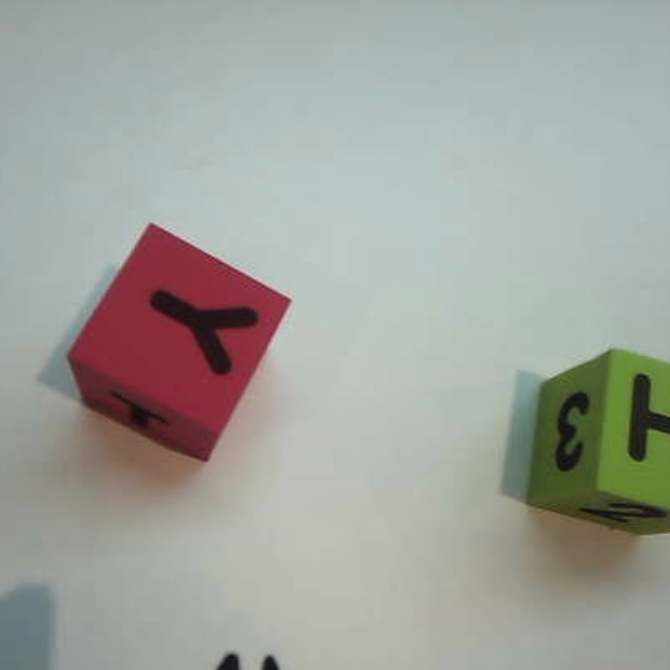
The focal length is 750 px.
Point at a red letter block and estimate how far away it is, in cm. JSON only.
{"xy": [168, 349], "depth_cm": 22.4}
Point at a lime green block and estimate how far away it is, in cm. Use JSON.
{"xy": [634, 448], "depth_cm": 25.2}
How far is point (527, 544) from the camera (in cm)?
28.7
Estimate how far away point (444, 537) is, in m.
0.28
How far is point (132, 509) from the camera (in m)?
0.26
